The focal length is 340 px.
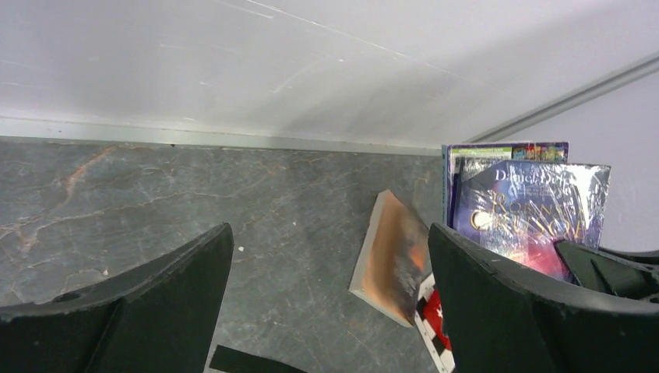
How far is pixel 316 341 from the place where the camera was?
0.49 m

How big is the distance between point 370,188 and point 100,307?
0.62 m

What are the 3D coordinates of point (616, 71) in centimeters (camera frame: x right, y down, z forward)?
(57.0, -22.9, 65.4)

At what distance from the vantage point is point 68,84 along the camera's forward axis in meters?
0.34

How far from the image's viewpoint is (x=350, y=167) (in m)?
0.65

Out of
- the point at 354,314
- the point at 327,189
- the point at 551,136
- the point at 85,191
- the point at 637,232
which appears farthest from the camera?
the point at 551,136

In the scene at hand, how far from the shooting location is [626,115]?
26.02 inches

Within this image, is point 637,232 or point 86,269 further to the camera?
point 637,232

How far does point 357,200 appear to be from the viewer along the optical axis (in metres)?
0.63

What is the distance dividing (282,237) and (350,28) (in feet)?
0.99

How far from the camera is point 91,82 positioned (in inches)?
13.75

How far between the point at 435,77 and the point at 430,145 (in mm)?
345

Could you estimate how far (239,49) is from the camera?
35.6 centimetres

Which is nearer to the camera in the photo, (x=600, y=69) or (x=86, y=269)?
(x=86, y=269)

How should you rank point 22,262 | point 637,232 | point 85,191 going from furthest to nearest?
point 637,232 → point 85,191 → point 22,262

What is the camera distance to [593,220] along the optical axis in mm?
351

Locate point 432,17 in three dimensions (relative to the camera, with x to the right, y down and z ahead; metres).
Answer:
(0.118, -0.193, 0.381)

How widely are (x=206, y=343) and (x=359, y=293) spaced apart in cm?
46.0

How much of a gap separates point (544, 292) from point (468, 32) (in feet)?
1.43

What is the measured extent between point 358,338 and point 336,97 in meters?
0.38

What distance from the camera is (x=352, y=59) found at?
0.42 m

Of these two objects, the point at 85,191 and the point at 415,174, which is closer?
the point at 85,191

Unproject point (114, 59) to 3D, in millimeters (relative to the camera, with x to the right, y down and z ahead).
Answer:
(-208, -123, 327)
